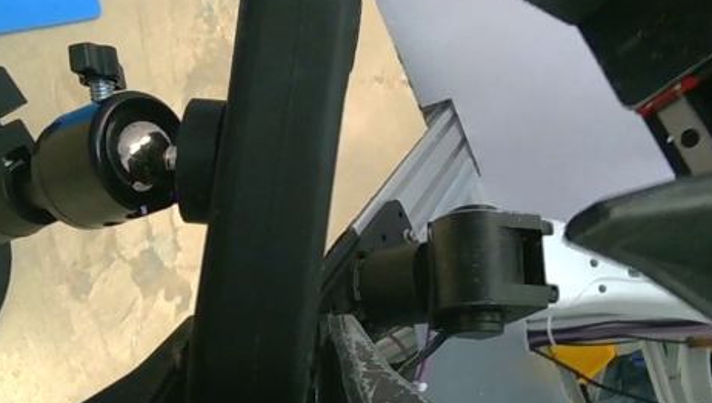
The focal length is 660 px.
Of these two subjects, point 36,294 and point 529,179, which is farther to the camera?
point 529,179

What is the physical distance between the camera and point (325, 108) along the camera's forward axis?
0.314 feet

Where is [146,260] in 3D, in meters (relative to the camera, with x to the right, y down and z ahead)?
(-0.122, 0.035, 0.377)

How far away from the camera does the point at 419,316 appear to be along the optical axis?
0.485 metres

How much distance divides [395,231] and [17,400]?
0.364 metres

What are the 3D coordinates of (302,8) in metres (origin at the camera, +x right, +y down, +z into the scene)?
(-0.008, -0.028, 0.096)

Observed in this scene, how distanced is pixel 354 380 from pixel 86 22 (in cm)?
33.8

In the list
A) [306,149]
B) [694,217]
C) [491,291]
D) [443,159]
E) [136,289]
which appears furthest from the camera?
[443,159]

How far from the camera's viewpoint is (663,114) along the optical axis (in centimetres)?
22.1

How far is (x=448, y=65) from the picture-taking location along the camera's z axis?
739 mm

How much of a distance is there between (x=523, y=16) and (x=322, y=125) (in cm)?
63.2

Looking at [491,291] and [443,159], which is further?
[443,159]

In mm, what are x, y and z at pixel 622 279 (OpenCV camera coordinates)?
(180, 53, 462)

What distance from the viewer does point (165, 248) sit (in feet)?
1.279

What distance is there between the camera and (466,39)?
716 millimetres

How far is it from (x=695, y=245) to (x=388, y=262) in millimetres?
361

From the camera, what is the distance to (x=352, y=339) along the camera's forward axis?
5.23 inches

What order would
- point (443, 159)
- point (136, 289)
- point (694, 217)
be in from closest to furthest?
point (694, 217)
point (136, 289)
point (443, 159)

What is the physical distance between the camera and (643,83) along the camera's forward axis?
22.0 cm

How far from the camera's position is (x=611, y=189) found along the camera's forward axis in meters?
0.730

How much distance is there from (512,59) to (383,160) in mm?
193

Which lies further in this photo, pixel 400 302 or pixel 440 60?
pixel 440 60

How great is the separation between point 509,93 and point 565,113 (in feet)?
0.199
